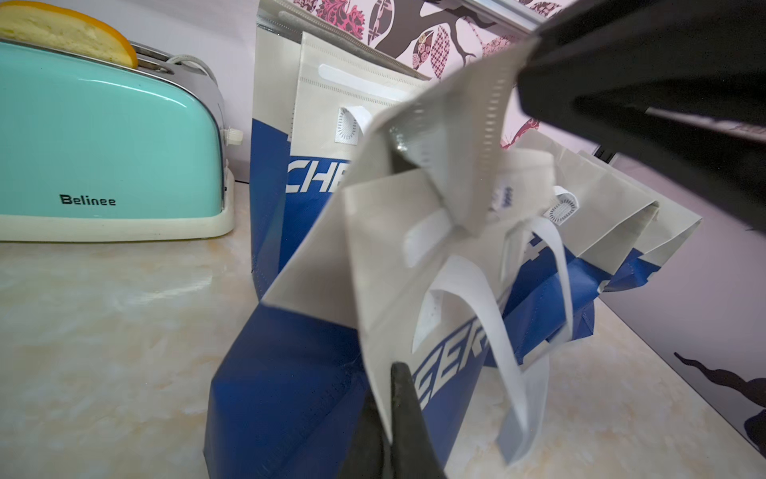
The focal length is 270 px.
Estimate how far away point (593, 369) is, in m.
0.428
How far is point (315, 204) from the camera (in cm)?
24.8
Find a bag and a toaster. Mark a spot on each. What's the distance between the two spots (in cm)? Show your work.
Bag: at (602, 212), depth ~ 26.4 cm
Toaster: at (113, 163), depth ~ 28.9 cm
Gap across the image ~ 51.1 cm
Depth gap = 28.9 - 26.4 = 2.5 cm
Total distance = sqrt(gap across the image**2 + depth gap**2) = sqrt(51.1**2 + 2.5**2) = 51.2 cm
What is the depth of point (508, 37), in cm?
53.6
